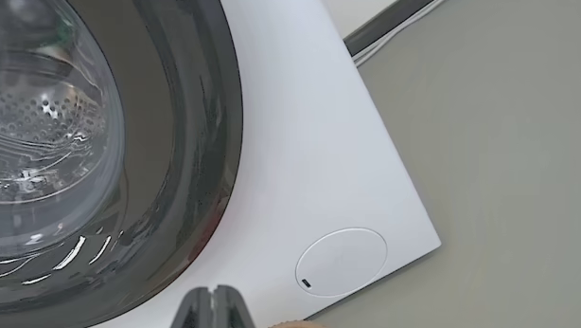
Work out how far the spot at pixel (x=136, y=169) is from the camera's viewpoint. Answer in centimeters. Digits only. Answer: 39.9
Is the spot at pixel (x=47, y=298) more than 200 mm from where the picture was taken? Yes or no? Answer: yes
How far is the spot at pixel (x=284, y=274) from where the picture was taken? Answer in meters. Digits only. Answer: 0.552
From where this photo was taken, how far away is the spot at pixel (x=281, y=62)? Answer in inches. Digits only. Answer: 15.9
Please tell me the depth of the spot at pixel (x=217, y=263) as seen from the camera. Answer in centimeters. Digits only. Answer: 51.3
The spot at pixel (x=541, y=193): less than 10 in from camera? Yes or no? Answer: no
